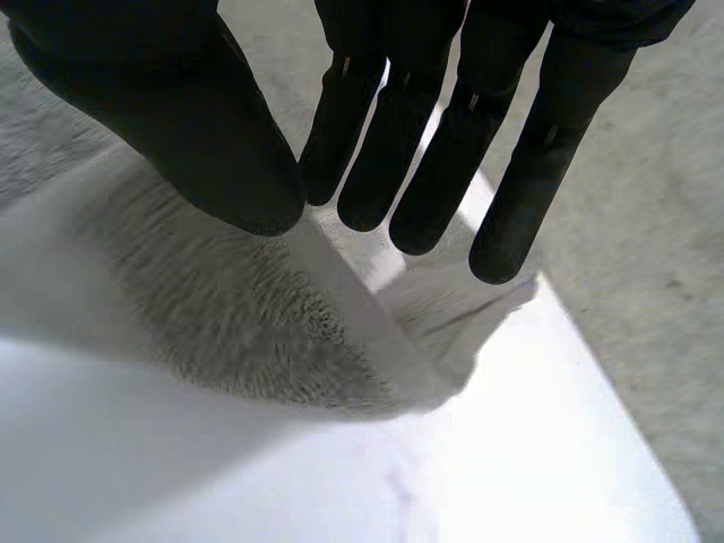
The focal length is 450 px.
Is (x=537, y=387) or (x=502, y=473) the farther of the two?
(x=537, y=387)

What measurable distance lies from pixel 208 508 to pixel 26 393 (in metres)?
0.06

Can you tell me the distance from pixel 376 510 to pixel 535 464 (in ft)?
0.51

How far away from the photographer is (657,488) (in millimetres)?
439

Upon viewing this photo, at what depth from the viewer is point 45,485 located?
0.12 meters

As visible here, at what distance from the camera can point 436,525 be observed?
20.1cm

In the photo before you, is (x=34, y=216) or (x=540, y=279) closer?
(x=34, y=216)

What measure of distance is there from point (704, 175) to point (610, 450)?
0.904ft

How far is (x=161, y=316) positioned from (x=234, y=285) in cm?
3.4

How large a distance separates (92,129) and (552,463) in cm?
33.2

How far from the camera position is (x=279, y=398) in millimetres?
175

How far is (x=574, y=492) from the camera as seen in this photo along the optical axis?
12.12 inches

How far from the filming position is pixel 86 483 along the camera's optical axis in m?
0.12

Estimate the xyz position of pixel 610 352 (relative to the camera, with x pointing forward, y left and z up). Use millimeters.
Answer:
(494, -281, -94)

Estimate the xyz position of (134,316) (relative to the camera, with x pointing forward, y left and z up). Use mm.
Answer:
(152, 77, -17)

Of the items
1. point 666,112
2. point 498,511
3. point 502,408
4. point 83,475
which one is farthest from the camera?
point 666,112

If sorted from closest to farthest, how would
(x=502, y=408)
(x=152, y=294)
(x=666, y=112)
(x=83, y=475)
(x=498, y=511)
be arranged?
(x=83, y=475) < (x=152, y=294) < (x=498, y=511) < (x=502, y=408) < (x=666, y=112)

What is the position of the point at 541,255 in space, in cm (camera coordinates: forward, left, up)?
(52.6, -21.7, 1.5)

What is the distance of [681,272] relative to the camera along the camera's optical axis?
444 millimetres

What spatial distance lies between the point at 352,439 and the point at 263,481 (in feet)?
0.16

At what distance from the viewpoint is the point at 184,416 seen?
14.8cm

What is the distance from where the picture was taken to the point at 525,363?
0.35m

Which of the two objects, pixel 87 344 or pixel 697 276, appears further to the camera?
pixel 697 276
